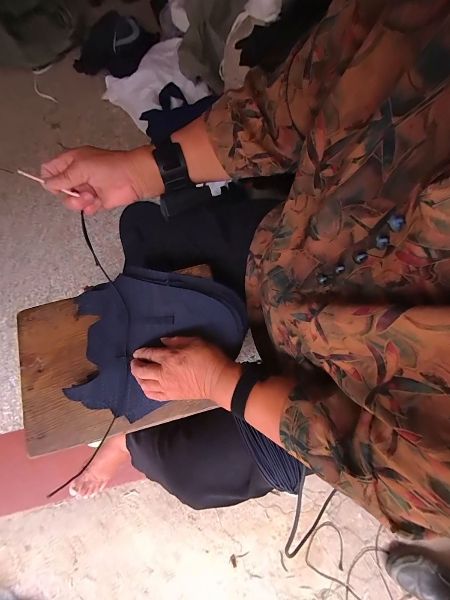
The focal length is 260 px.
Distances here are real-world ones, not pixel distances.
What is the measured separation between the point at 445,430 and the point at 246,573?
35.56 inches

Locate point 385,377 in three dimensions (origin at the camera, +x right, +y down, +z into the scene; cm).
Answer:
(12.3, 5.9, 19.8)

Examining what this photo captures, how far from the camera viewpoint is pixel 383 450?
0.209 meters

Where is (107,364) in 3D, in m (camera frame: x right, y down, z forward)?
(-0.177, 0.097, 0.390)

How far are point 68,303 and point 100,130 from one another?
919 mm

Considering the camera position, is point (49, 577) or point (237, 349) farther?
point (49, 577)

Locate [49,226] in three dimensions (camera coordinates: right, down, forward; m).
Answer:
(-0.653, -0.276, 0.961)

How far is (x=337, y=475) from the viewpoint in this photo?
0.820 feet

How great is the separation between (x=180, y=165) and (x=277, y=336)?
264mm

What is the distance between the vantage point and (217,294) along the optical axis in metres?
0.423

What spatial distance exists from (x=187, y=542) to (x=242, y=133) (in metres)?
0.979

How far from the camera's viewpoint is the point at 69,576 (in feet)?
2.343

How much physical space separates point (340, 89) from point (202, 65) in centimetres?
91.2

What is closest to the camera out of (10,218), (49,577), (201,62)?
(49,577)

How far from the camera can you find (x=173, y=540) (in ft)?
2.372

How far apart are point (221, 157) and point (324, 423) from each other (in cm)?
33.1

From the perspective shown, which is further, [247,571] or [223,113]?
[247,571]

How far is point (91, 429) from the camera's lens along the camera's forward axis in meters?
0.391

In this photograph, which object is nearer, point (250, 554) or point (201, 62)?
point (250, 554)

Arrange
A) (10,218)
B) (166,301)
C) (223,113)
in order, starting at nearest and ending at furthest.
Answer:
(223,113) < (166,301) < (10,218)

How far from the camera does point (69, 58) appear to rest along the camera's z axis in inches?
41.58

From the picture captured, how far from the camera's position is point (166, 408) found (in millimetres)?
393

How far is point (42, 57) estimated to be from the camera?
1.022 meters
